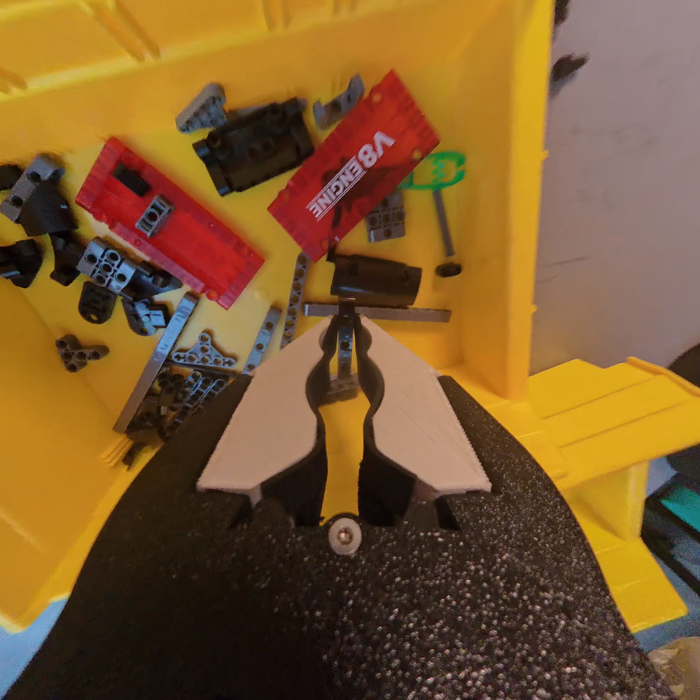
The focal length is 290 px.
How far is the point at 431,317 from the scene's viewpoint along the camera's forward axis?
202 millimetres

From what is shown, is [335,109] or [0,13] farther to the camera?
[335,109]

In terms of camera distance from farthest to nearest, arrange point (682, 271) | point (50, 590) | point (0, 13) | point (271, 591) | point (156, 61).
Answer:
point (682, 271), point (50, 590), point (156, 61), point (0, 13), point (271, 591)

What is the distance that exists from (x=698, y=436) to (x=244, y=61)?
0.272 metres

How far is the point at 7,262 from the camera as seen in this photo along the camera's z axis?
15.7 cm

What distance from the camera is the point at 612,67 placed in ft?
0.539

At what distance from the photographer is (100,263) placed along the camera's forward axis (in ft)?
0.531

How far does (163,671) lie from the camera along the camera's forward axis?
0.125 feet

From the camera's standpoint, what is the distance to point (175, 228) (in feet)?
0.535

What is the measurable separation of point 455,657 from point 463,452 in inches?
1.52

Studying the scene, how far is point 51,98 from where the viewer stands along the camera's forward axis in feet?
0.356

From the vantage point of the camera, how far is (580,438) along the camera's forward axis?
0.572 ft

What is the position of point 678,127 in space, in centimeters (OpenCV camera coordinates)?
(20.3, -13.8, 18.2)

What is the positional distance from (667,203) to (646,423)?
154 mm

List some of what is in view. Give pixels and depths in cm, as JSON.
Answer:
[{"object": "long grey beam", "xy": [409, 314], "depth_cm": 20.0}, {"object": "black block", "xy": [375, 280], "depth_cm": 18.2}]

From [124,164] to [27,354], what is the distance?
12.0cm

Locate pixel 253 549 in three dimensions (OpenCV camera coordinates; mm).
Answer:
(-17, 34, 50)

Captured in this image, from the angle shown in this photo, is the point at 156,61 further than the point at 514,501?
Yes
